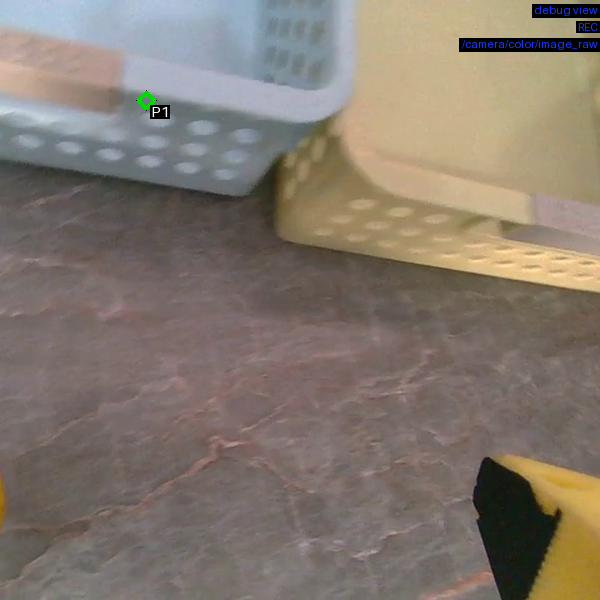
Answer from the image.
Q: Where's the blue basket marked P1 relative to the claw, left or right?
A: left
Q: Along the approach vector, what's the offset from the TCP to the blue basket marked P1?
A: ~8.0 centimetres
